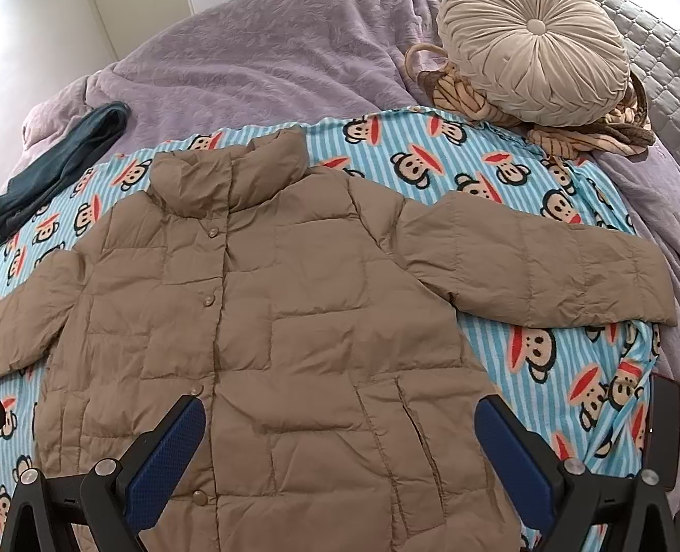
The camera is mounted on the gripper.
(1) Looking at this photo, would you say the spot at column 315, row 99 is nearer to the camera than the spot at column 398, row 293? Reply YES or NO.
Solution: NO.
(2) If you stretched a string from the spot at column 398, row 293 straight to the spot at column 436, row 237, how long would it be (centimeters)? Leave out the unit.
Solution: 8.6
(3) From where the camera sits, does the spot at column 288, row 68 lie nearer than the spot at column 436, row 357? Reply YES or NO.
Solution: NO.
(4) How far is the spot at column 436, row 237 from where the picture was taken (centimeters)? Leave out the unit.
Solution: 35.2
